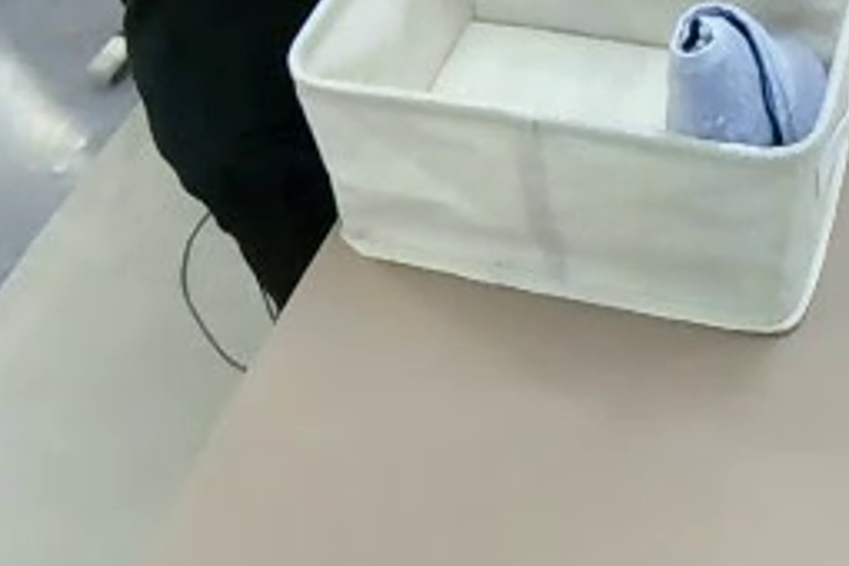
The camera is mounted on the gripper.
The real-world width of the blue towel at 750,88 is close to 5.8 centimetres.
